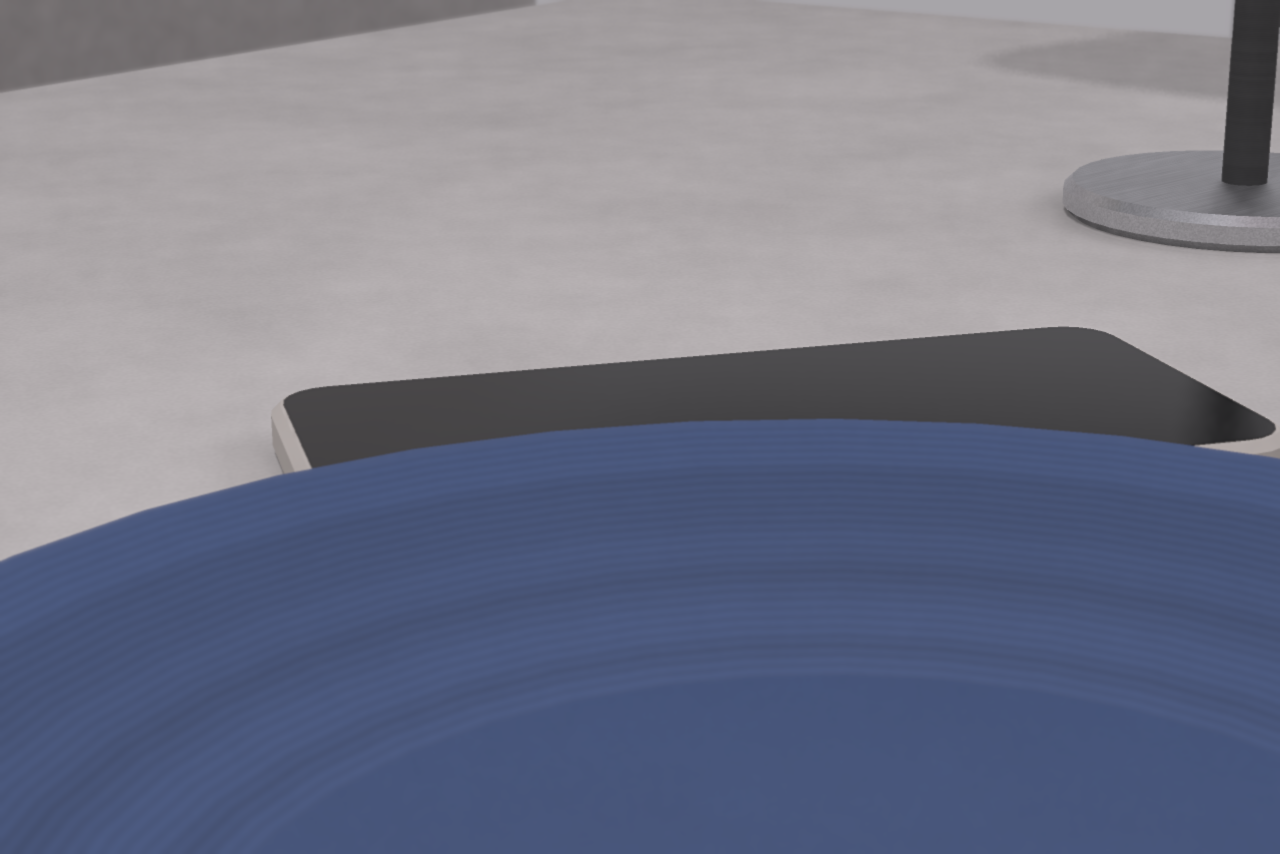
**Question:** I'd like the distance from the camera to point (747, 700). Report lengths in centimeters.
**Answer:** 25.8 centimetres

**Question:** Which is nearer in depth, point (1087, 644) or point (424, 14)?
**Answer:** Point (1087, 644)

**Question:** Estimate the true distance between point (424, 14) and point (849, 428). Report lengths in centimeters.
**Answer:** 492.9 centimetres

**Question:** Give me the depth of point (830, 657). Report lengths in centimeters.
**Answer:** 26.7 centimetres

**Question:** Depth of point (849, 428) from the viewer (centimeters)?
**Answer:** 30.1 centimetres

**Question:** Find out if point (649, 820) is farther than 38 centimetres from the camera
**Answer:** No

